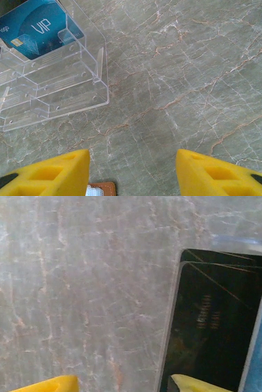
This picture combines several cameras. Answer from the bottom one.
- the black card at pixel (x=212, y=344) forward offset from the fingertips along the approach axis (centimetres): 2.6
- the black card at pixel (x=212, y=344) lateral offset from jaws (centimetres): right by 4.0
